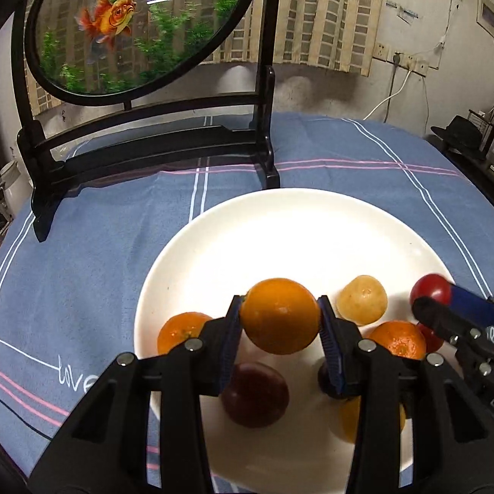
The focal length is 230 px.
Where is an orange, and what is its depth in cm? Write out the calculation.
Pixel: (278, 312)
Edge pixels: (243, 300), (317, 332)
Span in the image = √((317 - 243)² + (332 - 300)²) = 81 px
True span ≈ 3.6 cm
Depth = focal length · true span / span in the image = 230 · 3.6 / 81 = 10.2 cm
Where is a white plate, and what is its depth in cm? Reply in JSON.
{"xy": [318, 239], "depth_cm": 21.6}
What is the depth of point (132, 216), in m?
0.225
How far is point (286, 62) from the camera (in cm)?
65.6
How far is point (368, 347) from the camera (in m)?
0.074
